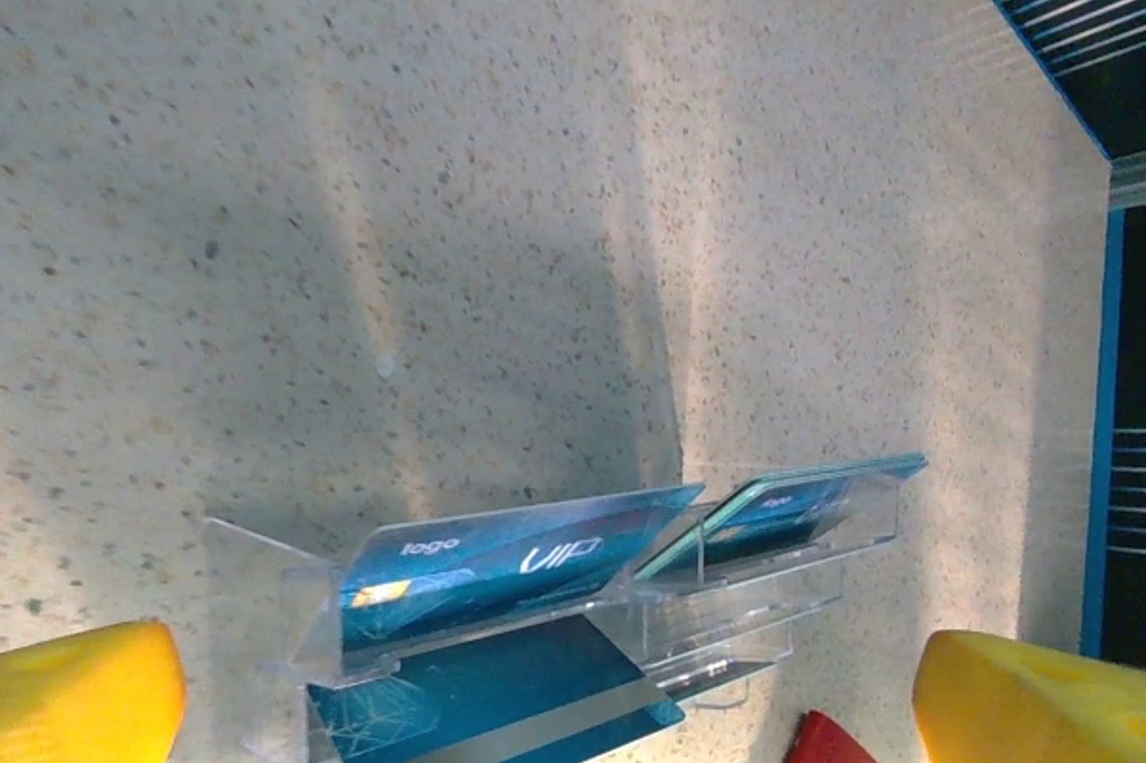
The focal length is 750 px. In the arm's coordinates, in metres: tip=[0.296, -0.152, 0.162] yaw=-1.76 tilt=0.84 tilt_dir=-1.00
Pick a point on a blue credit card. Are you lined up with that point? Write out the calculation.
Blue credit card: pixel (479, 720)
Going straight down, the gripper lands at: (346, 593)
Error right in the image ≈ 0.040 m
Error up in the image ≈ -0.037 m
Image right, in the arm's axes = (cos(yaw), sin(yaw)) = (cos(-1.76), sin(-1.76)) = (-0.188, -0.982)
Image up, in the arm's axes = (-sin(yaw), cos(yaw)) = (0.982, -0.188)
Move = error right × image right + error up × image up = 0.040 × (-0.188, -0.982) + (-0.037) × (0.982, -0.188) = (-0.044, -0.032) m
Goal = tip + move = (0.296, -0.152) + (-0.044, -0.032) = (0.252, -0.184) m
Length of the move = √((-0.044)² + (-0.032)²) = 0.054 m
Lined up (within 0.02 m)? 0.054 ≥ 0.02, so no
